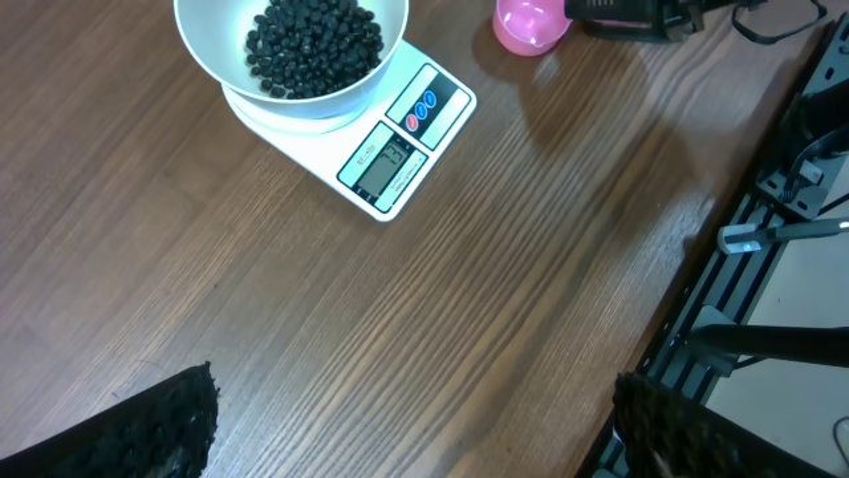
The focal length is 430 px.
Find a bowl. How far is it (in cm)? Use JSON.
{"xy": [216, 24], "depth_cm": 34.0}
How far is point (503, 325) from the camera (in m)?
0.387
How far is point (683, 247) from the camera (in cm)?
41.8
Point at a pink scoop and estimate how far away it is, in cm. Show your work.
Position in the image: (532, 24)
Edge pixels: (494, 27), (568, 27)
Apparent span = 568 - 494 = 74 px
Real span ~ 7.1 cm
Depth = focal length * real span / apparent span = 430 * 7.1 / 74 = 41.3 cm
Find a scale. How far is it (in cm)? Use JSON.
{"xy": [369, 150], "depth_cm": 37.9}
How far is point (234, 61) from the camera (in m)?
0.354
